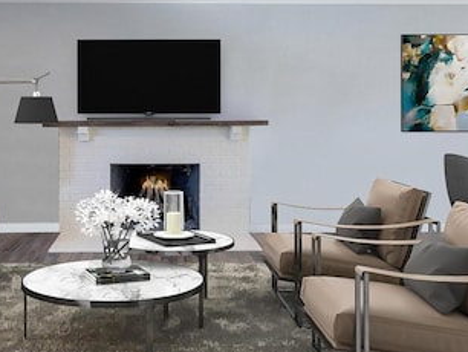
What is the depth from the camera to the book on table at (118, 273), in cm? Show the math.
Edge pixels: (90, 275), (150, 273)
Physical span across the line of sight ≈ 32.4 cm
Span in pixels = √((150 - 90)² + (275 - 273)²) = 60 px
Focal length ≈ 610 px
Distance from the camera = focal length · physical span / span in pixels = 610 · 32.4 / 60 = 329.4 cm
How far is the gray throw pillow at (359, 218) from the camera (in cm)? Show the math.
Edge pixels: (368, 205), (350, 250)
Physical span across the line of sight ≈ 30.1 cm
Span in pixels = √((368 - 350)² + (250 - 205)²) = 48 px
Distance from the camera = focal length · physical span / span in pixels = 610 · 30.1 / 48 = 382.5 cm
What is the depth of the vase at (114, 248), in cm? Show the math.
Edge pixels: (116, 225), (116, 267)
Physical span across the line of sight ≈ 24.6 cm
Span in pixels = 267 - 225 = 42 px
Distance from the camera = focal length · physical span / span in pixels = 610 · 24.6 / 42 = 357.3 cm
